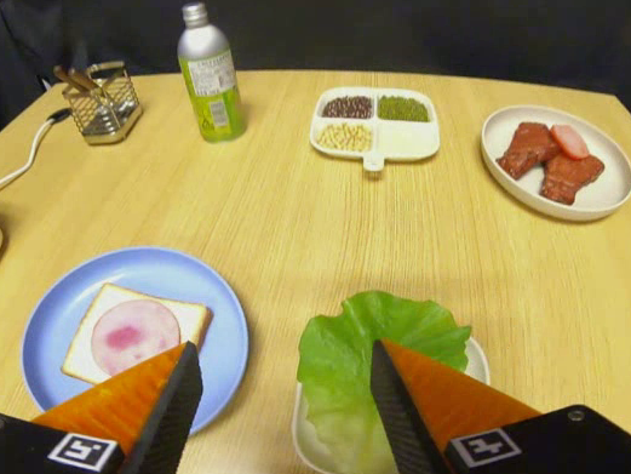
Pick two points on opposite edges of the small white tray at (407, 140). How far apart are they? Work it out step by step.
True span ≈ 16.1 cm
Opposite edges: (310, 127), (439, 132)
Span in pixels = √((439 - 310)² + (132 - 127)²) = 129 px
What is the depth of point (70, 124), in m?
0.628
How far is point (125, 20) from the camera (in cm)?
78.8
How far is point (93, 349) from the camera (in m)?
0.266
